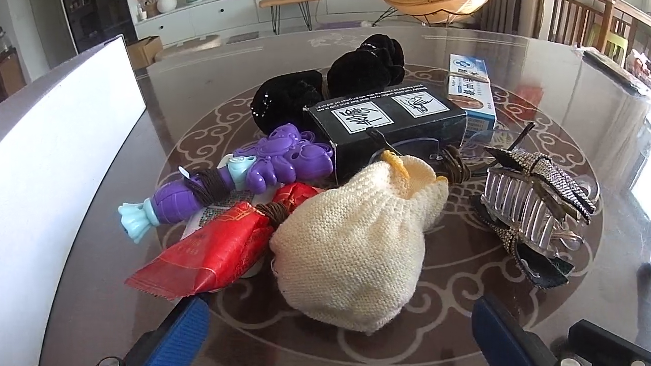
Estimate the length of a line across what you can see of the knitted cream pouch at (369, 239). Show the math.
Physical size ≈ 5.5 cm
Edges: (293, 212), (423, 258)
Size in pixels = √((423 − 293)² + (258 − 212)²) = 138 px
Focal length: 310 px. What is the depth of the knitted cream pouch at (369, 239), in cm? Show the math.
Distance from the camera = focal length × physical size ÷ size in pixels = 310 × 5.5 ÷ 138 = 12.4 cm
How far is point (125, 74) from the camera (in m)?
0.260
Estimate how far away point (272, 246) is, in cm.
12.8
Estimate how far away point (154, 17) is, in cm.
205.6
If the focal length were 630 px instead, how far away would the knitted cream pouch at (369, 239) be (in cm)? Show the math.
Distance from the camera = focal length × physical size ÷ size in pixels = 630 × 5.5 ÷ 138 = 25.1 cm
